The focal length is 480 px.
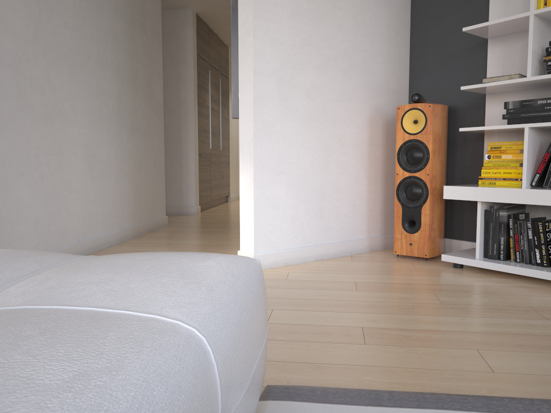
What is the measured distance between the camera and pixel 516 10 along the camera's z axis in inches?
115

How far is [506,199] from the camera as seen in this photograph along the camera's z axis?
259 cm

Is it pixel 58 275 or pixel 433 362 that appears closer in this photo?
pixel 58 275

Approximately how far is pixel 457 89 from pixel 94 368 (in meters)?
3.29

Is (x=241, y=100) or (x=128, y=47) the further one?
(x=128, y=47)

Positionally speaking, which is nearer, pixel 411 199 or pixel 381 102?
pixel 411 199

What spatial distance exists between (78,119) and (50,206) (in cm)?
67

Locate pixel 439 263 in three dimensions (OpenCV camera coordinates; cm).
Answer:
(104, 36, 304)

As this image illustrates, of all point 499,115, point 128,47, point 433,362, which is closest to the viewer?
point 433,362

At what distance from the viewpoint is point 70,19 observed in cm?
312

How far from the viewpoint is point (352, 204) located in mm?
3312

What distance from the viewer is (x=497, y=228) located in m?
2.72

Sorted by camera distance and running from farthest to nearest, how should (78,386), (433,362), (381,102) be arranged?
(381,102) → (433,362) → (78,386)

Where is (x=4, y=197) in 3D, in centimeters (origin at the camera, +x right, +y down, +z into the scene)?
(-143, -5, 252)

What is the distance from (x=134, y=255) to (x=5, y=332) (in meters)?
0.46

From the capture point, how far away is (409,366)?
1.49 metres

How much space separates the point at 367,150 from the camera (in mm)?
3372

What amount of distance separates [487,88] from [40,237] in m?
2.82

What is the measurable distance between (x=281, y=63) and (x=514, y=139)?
5.00 ft

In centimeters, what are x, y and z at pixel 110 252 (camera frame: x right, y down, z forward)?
(-118, 33, 343)

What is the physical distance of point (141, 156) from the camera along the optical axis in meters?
4.29

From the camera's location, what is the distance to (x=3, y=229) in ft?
8.26

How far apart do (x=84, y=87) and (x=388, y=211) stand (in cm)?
235
